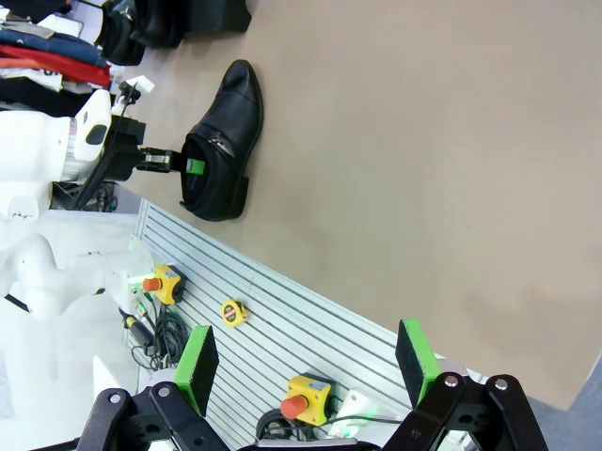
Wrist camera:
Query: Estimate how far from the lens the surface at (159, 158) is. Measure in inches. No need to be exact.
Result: 18 inches
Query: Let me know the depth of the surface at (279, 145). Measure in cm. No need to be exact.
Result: 51 centimeters
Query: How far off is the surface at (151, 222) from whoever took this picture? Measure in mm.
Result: 963 millimeters
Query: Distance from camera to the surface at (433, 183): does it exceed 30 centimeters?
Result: yes
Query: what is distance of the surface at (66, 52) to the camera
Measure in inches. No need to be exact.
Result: 50 inches
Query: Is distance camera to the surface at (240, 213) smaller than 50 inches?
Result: yes
